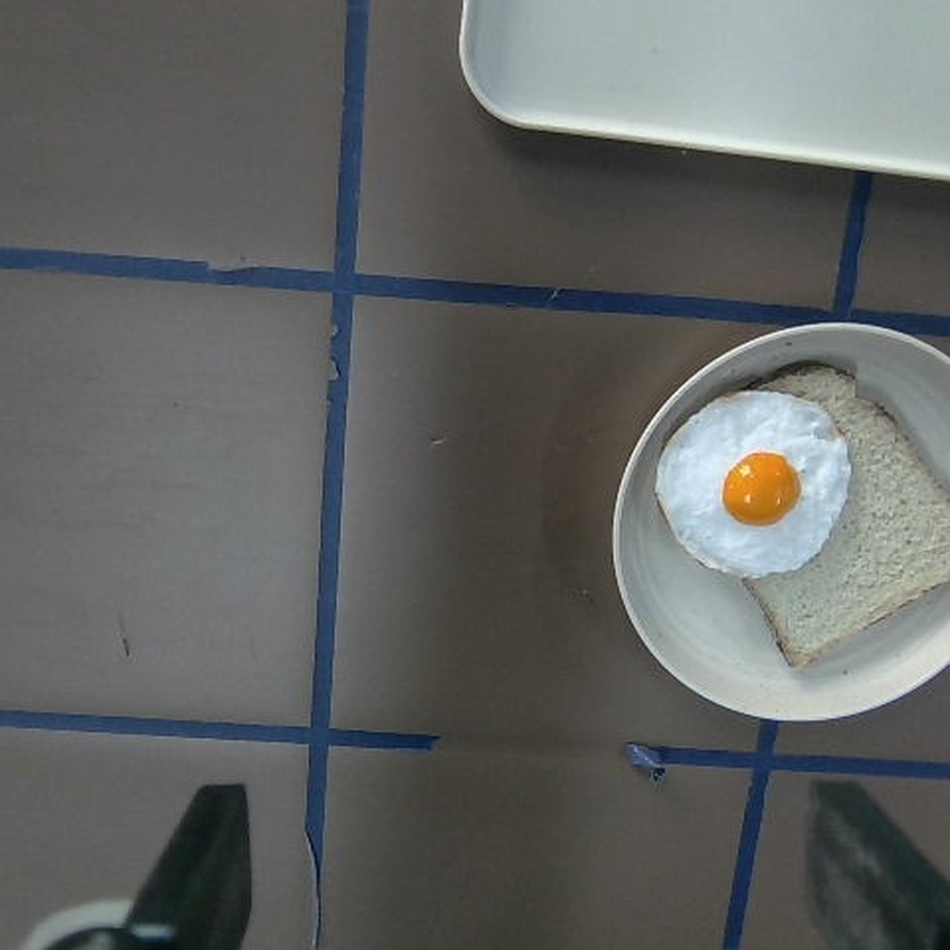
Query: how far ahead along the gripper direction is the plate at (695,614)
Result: 0.310m
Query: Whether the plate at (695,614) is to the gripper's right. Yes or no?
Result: yes
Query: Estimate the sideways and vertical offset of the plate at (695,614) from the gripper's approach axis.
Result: 0.115m right, 0.046m down
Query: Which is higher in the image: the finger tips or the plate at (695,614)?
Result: the plate at (695,614)
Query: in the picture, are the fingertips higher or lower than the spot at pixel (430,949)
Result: higher
